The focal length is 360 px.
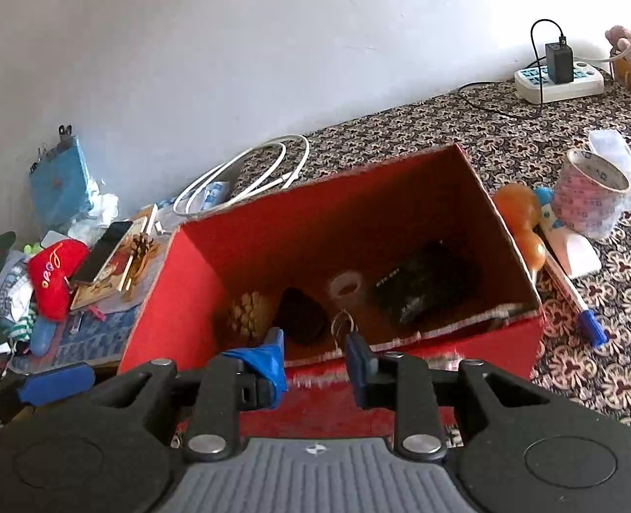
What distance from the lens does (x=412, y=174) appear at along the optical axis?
315mm

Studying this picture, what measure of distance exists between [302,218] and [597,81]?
1.862 ft

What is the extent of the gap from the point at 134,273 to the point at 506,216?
22.86 inches

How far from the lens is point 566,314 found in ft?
0.89

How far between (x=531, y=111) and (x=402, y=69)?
0.834 feet

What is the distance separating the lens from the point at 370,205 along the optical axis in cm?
34.1

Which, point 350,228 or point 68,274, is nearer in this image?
point 350,228

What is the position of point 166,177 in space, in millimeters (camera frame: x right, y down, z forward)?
(-354, -187, 807)

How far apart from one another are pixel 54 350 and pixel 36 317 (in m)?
0.12

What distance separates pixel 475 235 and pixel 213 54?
1.938ft

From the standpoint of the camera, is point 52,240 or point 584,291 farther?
point 52,240

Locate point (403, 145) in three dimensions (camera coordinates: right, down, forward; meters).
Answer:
(0.140, -0.176, 0.556)

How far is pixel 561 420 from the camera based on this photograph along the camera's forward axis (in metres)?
0.05

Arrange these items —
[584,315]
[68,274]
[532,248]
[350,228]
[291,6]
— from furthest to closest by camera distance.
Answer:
[68,274] > [291,6] > [350,228] > [532,248] > [584,315]

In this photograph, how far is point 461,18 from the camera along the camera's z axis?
53.0cm

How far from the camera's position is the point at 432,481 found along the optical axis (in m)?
0.05

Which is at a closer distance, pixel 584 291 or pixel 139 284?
pixel 584 291

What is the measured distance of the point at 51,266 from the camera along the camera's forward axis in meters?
0.60

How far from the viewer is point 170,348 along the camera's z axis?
0.31 metres

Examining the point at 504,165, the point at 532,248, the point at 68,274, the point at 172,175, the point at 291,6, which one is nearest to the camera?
the point at 532,248

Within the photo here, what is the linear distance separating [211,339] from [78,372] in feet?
0.64

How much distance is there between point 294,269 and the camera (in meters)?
0.40

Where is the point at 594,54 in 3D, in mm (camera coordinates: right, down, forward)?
(585, -417, 508)
